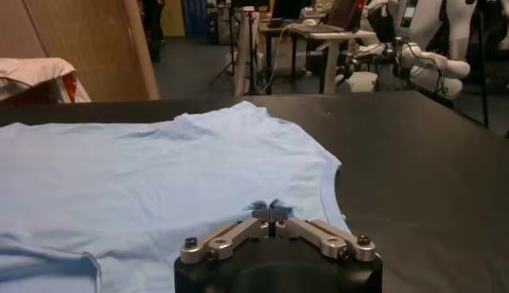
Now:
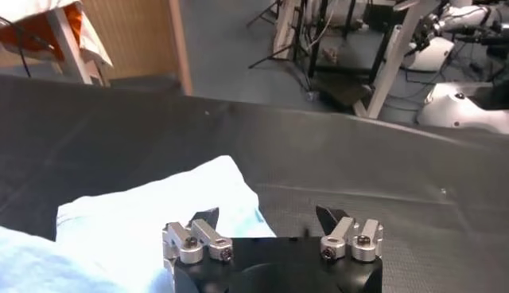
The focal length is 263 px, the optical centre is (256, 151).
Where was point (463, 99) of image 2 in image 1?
hidden
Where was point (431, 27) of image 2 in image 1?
[350, 61]
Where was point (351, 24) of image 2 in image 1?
[296, 72]
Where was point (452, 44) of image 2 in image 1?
[376, 76]
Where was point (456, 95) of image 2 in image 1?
hidden
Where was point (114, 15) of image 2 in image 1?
[94, 85]
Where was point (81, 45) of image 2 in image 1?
hidden
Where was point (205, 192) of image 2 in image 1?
[201, 123]
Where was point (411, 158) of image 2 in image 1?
[312, 104]
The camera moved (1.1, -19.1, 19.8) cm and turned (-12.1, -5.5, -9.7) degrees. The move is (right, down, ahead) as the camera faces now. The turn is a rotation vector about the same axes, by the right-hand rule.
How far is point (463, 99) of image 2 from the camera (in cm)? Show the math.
Same point in image 1: hidden, so can't triangulate
Depth by eye ≈ 142.7 cm
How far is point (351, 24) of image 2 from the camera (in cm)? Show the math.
Same point in image 1: (296, 72)
Lens distortion: small
With the camera's turn undone = (296, 72) rotated by (12.1, 5.5, 9.7) degrees = (347, 15)
Disparity in y = 15 − 24 = -9 px, too small to triangulate
Depth by eye ≈ 313.0 cm
